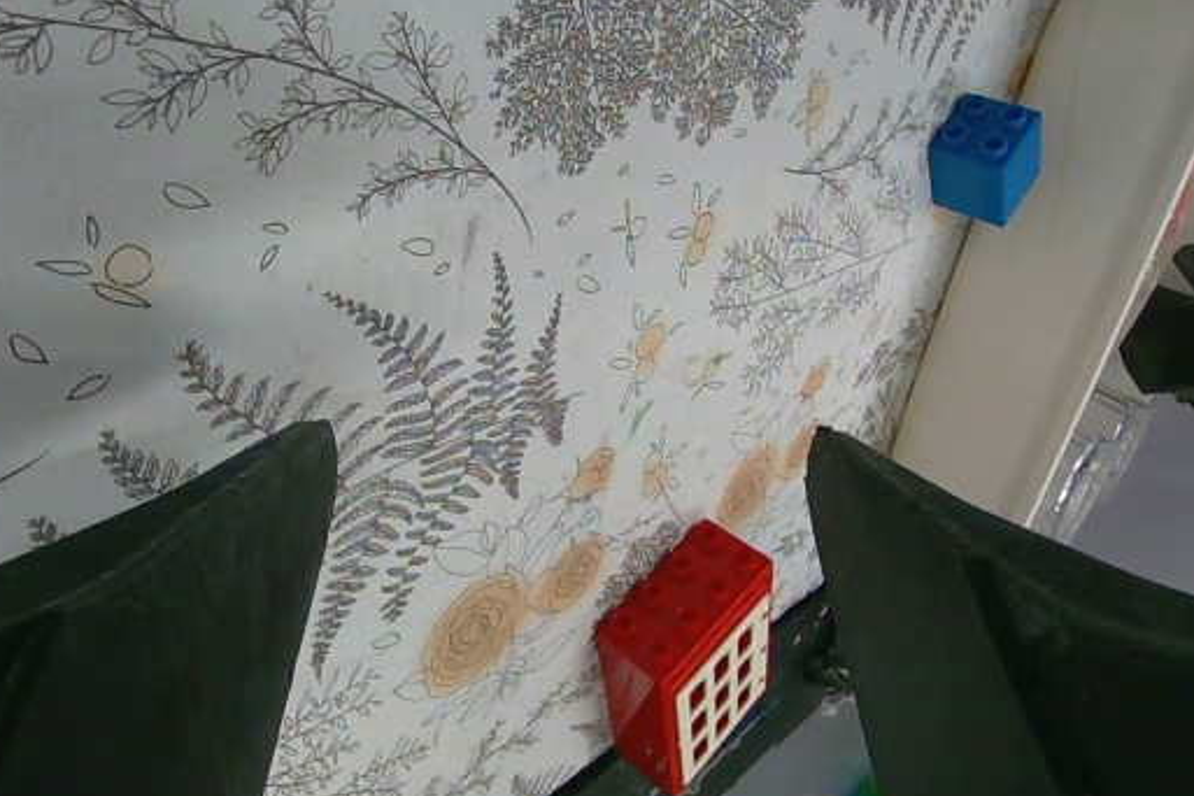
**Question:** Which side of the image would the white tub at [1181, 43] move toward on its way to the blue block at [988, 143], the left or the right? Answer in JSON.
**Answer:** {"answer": "left"}

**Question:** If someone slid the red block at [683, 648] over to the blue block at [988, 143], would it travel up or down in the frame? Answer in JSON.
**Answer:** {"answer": "up"}

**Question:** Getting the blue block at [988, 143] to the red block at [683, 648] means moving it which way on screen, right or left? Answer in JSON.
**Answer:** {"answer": "left"}

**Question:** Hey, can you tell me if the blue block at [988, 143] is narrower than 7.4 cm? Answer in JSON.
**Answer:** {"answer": true}

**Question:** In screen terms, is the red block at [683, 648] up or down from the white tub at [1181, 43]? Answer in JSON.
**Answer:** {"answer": "down"}

